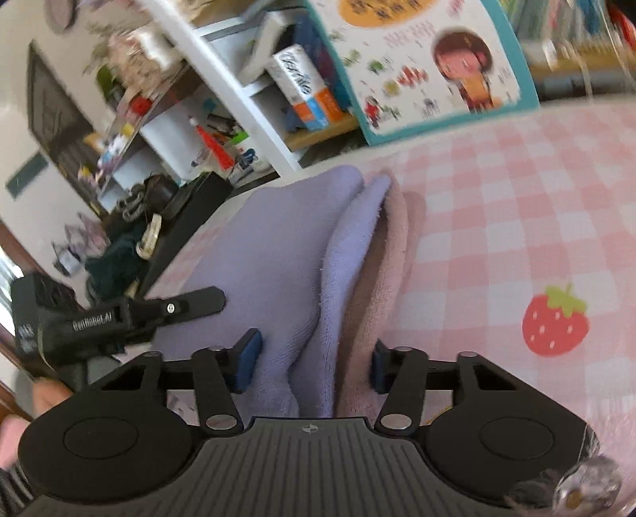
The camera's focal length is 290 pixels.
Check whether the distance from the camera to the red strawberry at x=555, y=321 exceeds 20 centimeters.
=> Nope
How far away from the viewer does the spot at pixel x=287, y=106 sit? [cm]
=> Estimated at 50.6 centimeters.
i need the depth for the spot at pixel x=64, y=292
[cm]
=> About 20.9 centimeters from the camera.
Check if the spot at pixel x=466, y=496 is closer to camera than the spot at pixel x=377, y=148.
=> Yep
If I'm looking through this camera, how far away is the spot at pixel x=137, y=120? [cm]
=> 65.5 centimeters.
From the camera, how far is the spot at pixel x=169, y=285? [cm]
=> The depth is 46.3 centimeters.
